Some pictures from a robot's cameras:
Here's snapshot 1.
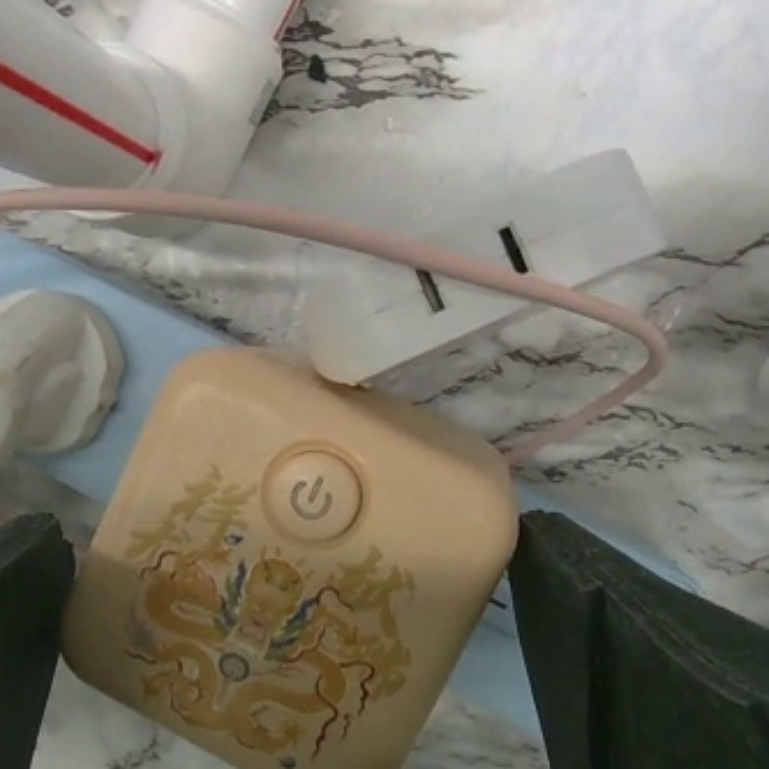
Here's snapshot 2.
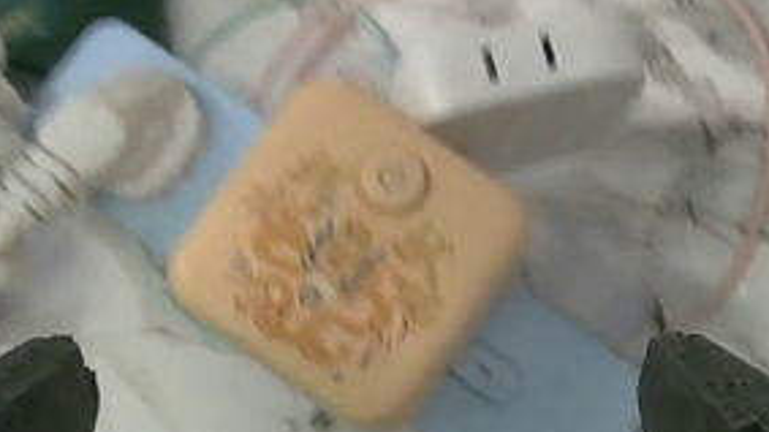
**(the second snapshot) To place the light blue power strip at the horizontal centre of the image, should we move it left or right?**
Left

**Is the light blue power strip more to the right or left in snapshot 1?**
Left

